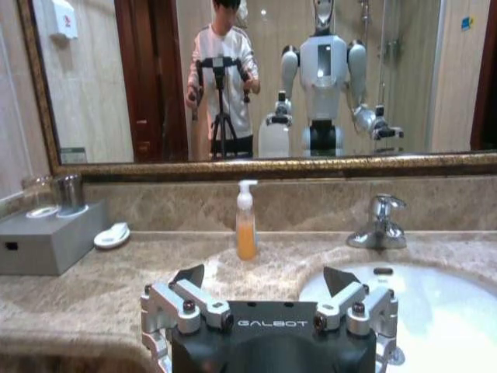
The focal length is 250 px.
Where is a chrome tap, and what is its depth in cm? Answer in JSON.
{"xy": [380, 233], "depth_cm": 63.9}
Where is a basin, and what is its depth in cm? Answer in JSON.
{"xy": [447, 310], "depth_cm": 58.5}
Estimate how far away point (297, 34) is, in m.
2.83
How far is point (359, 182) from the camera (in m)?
0.72
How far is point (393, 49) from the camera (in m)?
2.70
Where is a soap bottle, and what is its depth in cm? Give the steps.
Pixel: (245, 217)
Edge pixels: (236, 220), (255, 220)
Size in the image = 255 - 236 = 19 px
True size ≈ 4.9 cm
Distance from the camera = focal length · true size / size in the image = 250 · 4.9 / 19 = 64.5 cm
